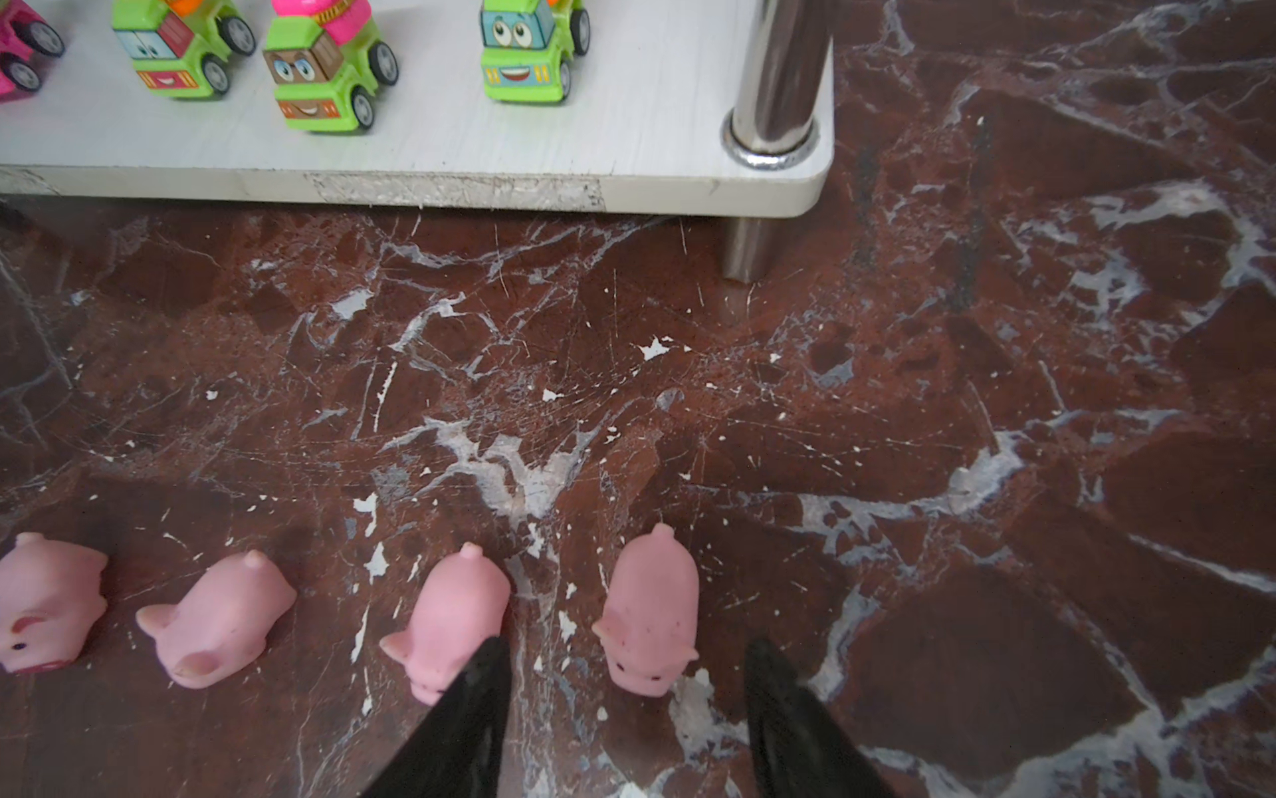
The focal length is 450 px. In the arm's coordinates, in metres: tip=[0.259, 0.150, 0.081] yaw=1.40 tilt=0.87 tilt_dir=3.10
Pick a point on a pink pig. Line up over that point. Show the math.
Pink pig: at (210, 630)
Going straight down, the gripper lands at: (640, 640)
Gap right in the picture ≈ -0.153 m
Gap up in the picture ≈ 0.003 m
Picture right, in the arm's axes = (cos(yaw), sin(yaw)) = (cos(1.40), sin(1.40)) = (0.170, 0.985)
Picture up, in the arm's axes = (-sin(yaw), cos(yaw)) = (-0.985, 0.170)
Move = gap right × picture right + gap up × picture up = -0.153 × (0.170, 0.985) + 0.003 × (-0.985, 0.170) = (-0.029, -0.150) m
Target = tip + move = (0.259, 0.150) + (-0.029, -0.150) = (0.230, 0.000) m
Length of the move = √((-0.029)² + (-0.150)²) = 0.153 m
Lined up to begin with (within 0.02 m)? 0.153 ≥ 0.02, so no
